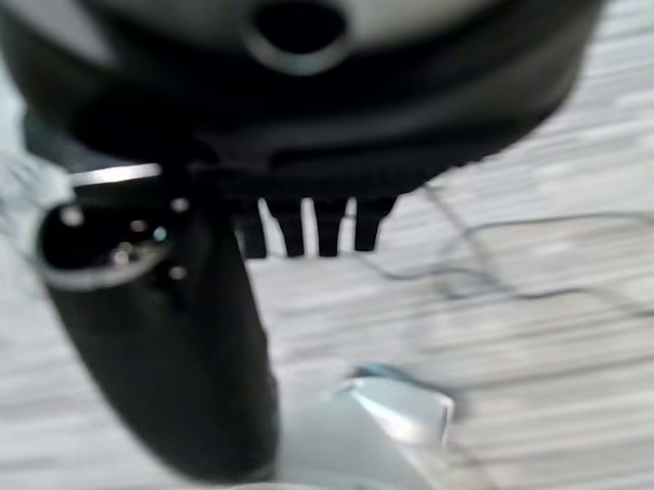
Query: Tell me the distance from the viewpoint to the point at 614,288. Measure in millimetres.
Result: The camera is 523mm from the point at 614,288.
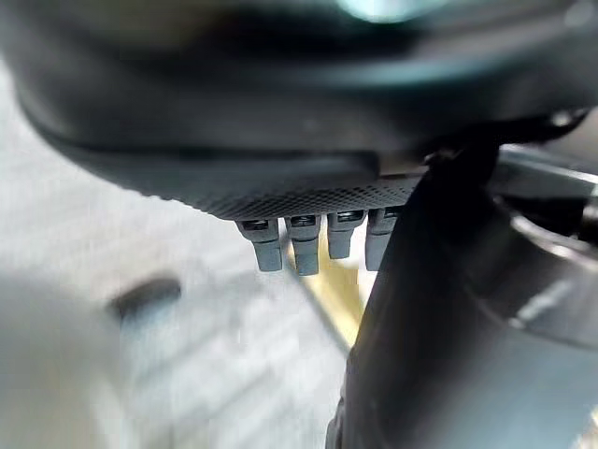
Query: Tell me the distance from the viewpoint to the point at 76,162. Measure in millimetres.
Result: The camera is 61mm from the point at 76,162.
